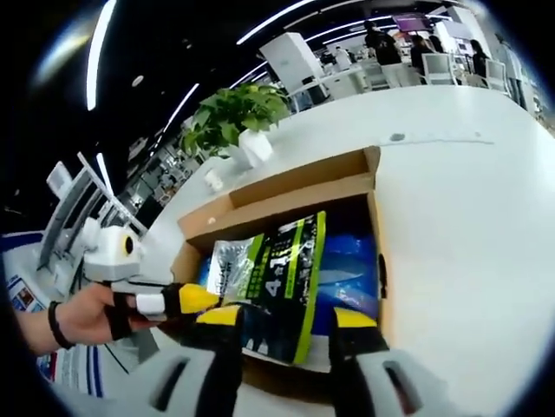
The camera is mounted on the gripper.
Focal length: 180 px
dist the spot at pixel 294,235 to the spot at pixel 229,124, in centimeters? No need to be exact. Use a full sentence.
As the crow flies, the spot at pixel 294,235 to the spot at pixel 229,124 is 42 cm.
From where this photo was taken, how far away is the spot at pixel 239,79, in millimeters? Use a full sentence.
Measured from the camera, the spot at pixel 239,79 is 4345 mm away.
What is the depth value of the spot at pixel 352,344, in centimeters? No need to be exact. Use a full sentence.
The distance between the lens and the spot at pixel 352,344 is 6 cm.
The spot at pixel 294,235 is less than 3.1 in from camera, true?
No.
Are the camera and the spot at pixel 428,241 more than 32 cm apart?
No.
